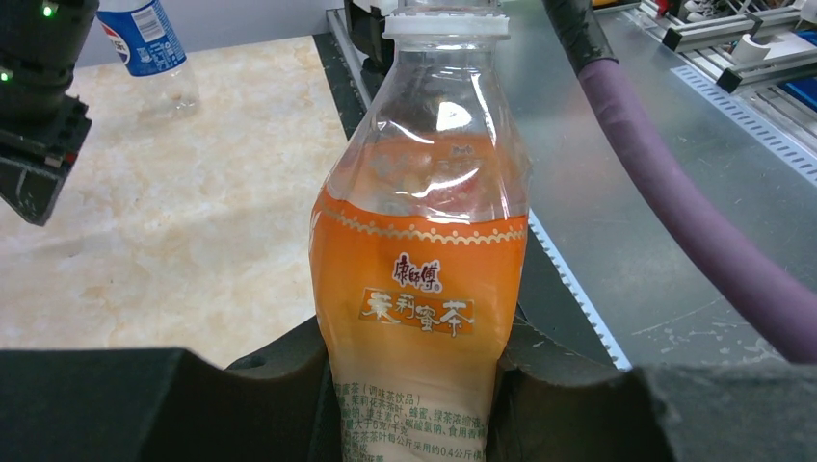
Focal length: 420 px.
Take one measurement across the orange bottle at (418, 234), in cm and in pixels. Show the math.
Physical span ~ 4.6 cm
Edges: (312, 229), (525, 239)
Span in the image = sqrt((525 - 312)**2 + (239 - 229)**2) = 213 px
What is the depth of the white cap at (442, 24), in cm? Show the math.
Physical span ~ 2.8 cm
Edges: (385, 25), (508, 24)
Span in the image = sqrt((508 - 385)**2 + (25 - 24)**2) = 123 px
Depth = focal length * physical span / span in the image = 420 * 2.8 / 123 = 9.6 cm
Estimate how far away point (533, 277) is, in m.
0.403
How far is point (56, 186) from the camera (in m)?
0.333
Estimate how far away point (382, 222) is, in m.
0.083
